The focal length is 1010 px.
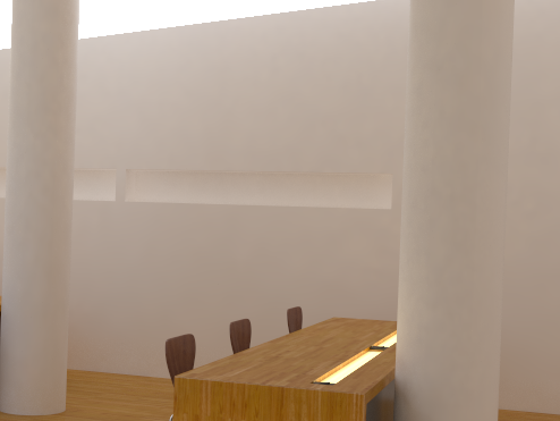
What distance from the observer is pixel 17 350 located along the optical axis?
608 centimetres

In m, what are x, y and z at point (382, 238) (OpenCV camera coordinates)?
(0.74, 0.21, 7.46)

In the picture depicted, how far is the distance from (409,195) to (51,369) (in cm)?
290

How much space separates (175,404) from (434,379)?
1.06m

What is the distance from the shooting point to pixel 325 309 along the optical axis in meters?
7.55

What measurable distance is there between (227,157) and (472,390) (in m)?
3.99

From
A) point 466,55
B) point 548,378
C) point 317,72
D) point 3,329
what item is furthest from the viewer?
point 317,72

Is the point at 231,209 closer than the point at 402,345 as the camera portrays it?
No

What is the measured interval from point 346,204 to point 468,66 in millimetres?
3651

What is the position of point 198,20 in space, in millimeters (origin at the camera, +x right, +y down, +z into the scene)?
(-646, -1500, 7983)

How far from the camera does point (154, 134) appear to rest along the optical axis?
7.92 meters

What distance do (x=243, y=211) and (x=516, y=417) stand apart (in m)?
2.46

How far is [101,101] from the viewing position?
805 cm

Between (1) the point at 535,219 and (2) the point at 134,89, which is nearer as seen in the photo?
(1) the point at 535,219

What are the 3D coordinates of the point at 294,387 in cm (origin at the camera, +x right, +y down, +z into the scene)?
(5, 68, 385)

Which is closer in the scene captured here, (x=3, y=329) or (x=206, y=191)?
(x=3, y=329)

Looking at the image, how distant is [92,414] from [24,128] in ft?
6.02

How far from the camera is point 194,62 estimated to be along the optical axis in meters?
7.86

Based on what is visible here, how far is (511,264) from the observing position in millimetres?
7230

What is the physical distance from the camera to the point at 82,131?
8082 mm

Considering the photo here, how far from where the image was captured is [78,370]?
801 cm

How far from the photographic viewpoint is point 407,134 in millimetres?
4311

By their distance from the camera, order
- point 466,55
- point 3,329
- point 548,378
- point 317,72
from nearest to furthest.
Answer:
point 466,55
point 3,329
point 548,378
point 317,72
